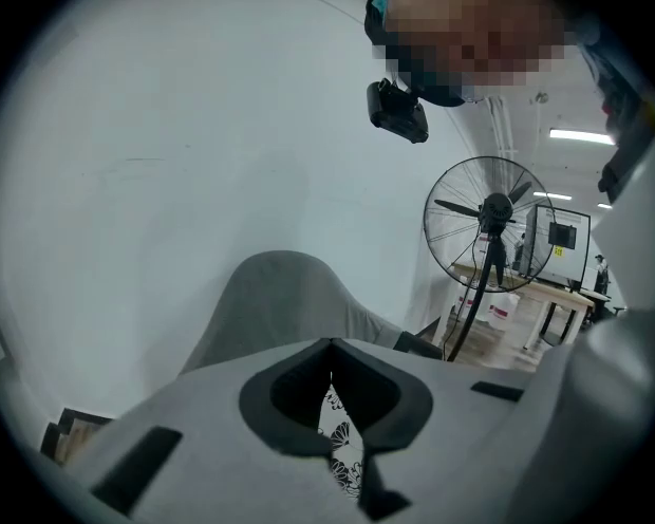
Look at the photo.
The camera sees the spot at pixel x=187, y=225 at a depth of 0.320 meters.
The camera sees the spot at pixel x=341, y=328 at a depth of 0.441 meters.
The camera sees the spot at pixel x=277, y=259 at a depth of 0.394 meters.
